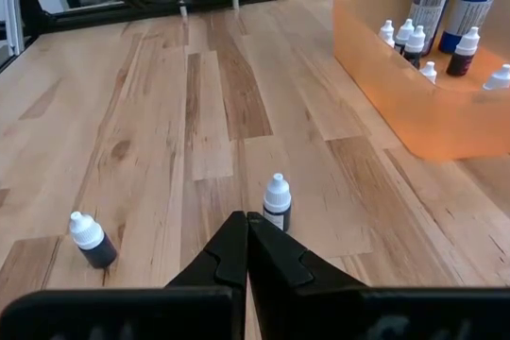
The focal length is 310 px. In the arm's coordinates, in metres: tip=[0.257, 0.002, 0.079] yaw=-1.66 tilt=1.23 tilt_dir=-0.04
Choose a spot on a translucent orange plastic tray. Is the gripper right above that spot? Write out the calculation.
Translucent orange plastic tray: pixel (441, 132)
Going straight down, the gripper lands at: (259, 333)
Gap right in the image ~ 0.155 m
Gap up in the image ~ 0.127 m
Image right, in the arm's axes = (cos(yaw), sin(yaw)) = (cos(-1.66), sin(-1.66)) = (-0.089, -0.996)
Image up, in the arm's axes = (-sin(yaw), cos(yaw)) = (0.996, -0.089)
Move = gap right * image right + gap up * image up = 0.155 * (-0.089, -0.996) + 0.127 * (0.996, -0.089) = (0.113, -0.166) m
New position = tip + move = (0.257, 0.002) + (0.113, -0.166) = (0.370, -0.164) m
Distance to move = sqrt(0.113**2 + (-0.166)**2) = 0.201 m
Lined up (within 0.02 m)? 0.201 >= 0.02, so no
